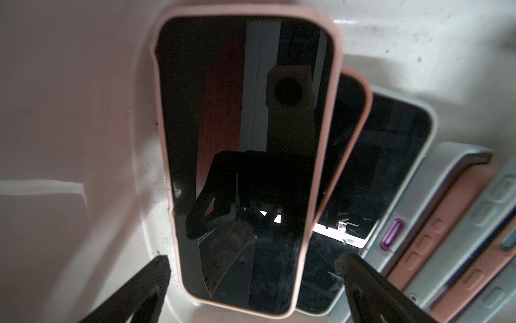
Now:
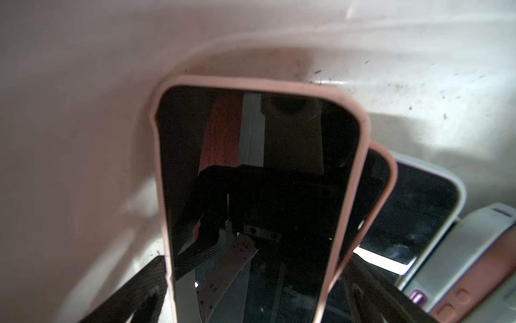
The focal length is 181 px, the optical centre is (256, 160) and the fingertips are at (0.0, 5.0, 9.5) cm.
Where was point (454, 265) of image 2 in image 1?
[426, 187]
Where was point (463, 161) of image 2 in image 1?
[439, 105]
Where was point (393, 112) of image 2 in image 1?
[372, 54]
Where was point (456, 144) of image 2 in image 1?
[431, 87]
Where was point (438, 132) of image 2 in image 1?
[414, 76]
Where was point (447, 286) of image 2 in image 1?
[421, 207]
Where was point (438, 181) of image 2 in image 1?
[412, 111]
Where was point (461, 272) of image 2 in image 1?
[432, 192]
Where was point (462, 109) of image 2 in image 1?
[434, 52]
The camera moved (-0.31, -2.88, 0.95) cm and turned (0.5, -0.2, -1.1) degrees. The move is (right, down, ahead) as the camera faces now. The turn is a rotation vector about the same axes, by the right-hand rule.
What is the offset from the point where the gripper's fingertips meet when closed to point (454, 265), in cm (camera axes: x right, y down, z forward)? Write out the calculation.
Same point in image 1: (426, 187)
Lens distortion: small
Corrected for the turn = (426, 187) rotated by (-0.5, 0.2, 1.1) degrees = (427, 192)
Shift in y = 192 - 265 = -73 px
Pixels from centre = 192 - 160 = 32 px
Depth = (focal length * move down - pixels from centre * move ahead) / shift = (181 * (-2.88) - 32 * 0.95) / (-73) = (-521.28 - 30.4) / (-73) = -551.68 / (-73) = 7.6 cm
Right of the camera ~ 8.4 cm
Down from the camera ~ 4.1 cm
From the fingertips = (right, down, depth) - fingertips = (8.4, 4.1, 7.6) - (0.0, 5.0, 9.5) = (8.4, -0.9, -1.9) cm
Would the fingertips close on that exact spot? no
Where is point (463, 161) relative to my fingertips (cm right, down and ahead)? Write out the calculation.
Same point in image 1: (439, 105)
Lens distortion: small
Corrected for the turn = (439, 105) rotated by (-0.5, 0.2, 1.1) degrees = (441, 110)
Shift in y = 110 - 161 = -51 px
Pixels from centre = 110 - 160 = -50 px
Depth = (focal length * move down - pixels from centre * move ahead) / shift = (181 * (-2.88) - (-50) * 0.95) / (-51) = (-521.28 - (-47.5)) / (-51) = -473.78 / (-51) = 9.3 cm
Right of the camera = (x - centre x) * depth / focal length = (463 - 256) * 9.3 / 181 = 10.6 cm
Down from the camera = (y - centre y) * depth / focal length = (161 - 160) * 9.3 / 181 = 0.1 cm
From the fingertips = (right, down, depth) - fingertips = (10.6, 0.1, 9.3) - (0.0, 5.0, 9.5) = (10.6, -4.9, -0.2) cm
Would the fingertips close on that exact spot? no
